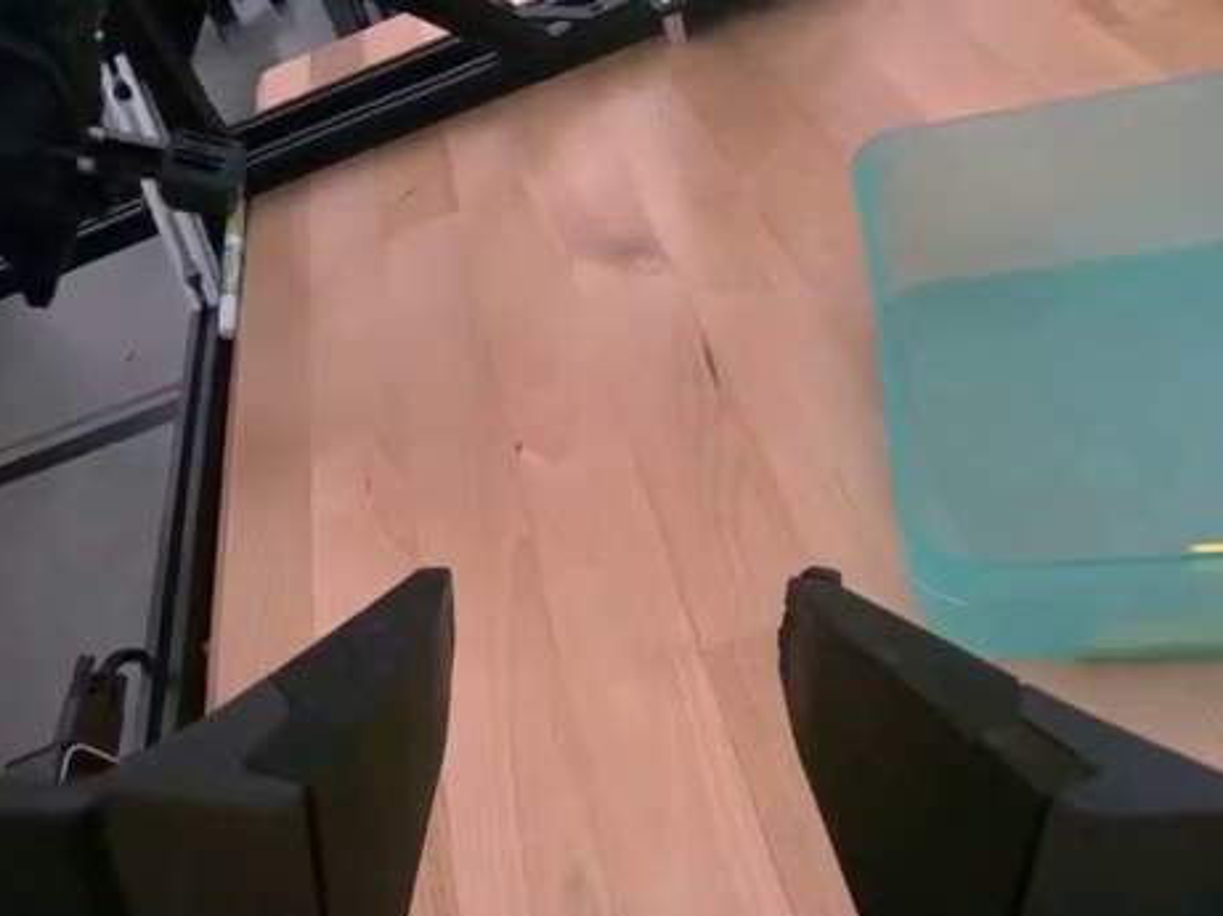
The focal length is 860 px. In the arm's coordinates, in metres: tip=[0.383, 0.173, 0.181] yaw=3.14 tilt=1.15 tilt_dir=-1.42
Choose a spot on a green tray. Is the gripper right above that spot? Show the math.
Green tray: at (1155, 399)
Spot straight below the gripper: below the picture
Error right in the picture ≈ 0.153 m
Error up in the picture ≈ 0.157 m
Picture right, in the arm's axes = (cos(yaw), sin(yaw)) = (cos(3.14), sin(3.14)) = (-1.000, 0.002)
Picture up, in the arm's axes = (-sin(yaw), cos(yaw)) = (-0.002, -1.000)
Move = error right * picture right + error up * picture up = 0.153 * (-1.000, 0.002) + 0.157 * (-0.002, -1.000) = (-0.153, -0.157) m
Target = tip + move = (0.383, 0.173) + (-0.153, -0.157) = (0.230, 0.016) m
Length of the move = sqrt((-0.153)^2 + (-0.157)^2) = 0.219 m
Lined up (within 0.02 m)? 0.219 >= 0.02, so no
